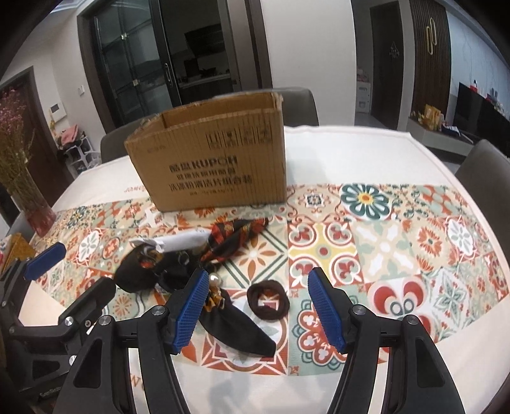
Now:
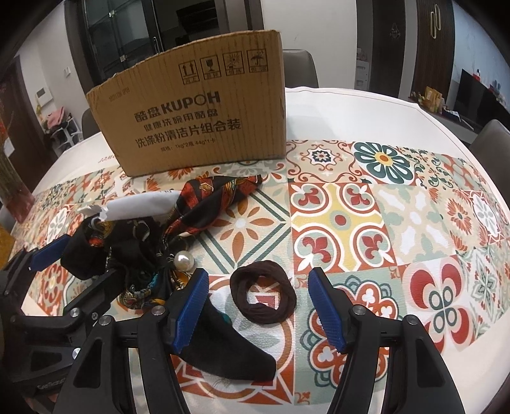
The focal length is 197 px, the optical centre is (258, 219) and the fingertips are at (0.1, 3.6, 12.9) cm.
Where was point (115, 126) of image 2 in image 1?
[151, 172]
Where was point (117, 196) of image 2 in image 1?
[150, 227]
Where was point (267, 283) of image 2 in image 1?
[271, 294]
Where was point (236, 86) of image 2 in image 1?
[249, 152]
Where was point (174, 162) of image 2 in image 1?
[200, 203]
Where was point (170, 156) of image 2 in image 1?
[196, 198]
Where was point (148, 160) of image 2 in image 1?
[178, 201]
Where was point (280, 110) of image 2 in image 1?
[281, 169]
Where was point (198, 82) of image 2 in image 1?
[221, 148]
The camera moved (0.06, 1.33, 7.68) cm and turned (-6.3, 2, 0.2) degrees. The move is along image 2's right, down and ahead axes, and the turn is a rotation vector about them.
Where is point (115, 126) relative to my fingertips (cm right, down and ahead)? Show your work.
Same point in image 1: (151, 172)
Lens distortion: too large to triangulate
Depth ≈ 17.0 cm
Right of the camera ≈ -17.1 cm
Down from the camera ≈ -11.1 cm
Offset = (right, down, depth) − fingertips = (-17.1, -11.1, 17.0) − (0.1, 3.6, 12.9) = (-17.2, -14.7, 4.1) cm
Between the fingers? no
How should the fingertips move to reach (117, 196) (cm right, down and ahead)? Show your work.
Same point in image 1: (150, 227)
Lens distortion: too large to triangulate
Depth ≈ 22.7 cm
Right of the camera ≈ -20.1 cm
Down from the camera ≈ -3.3 cm
Offset = (right, down, depth) − fingertips = (-20.1, -3.3, 22.7) − (0.1, 3.6, 12.9) = (-20.2, -6.9, 9.8) cm
Between the fingers? no
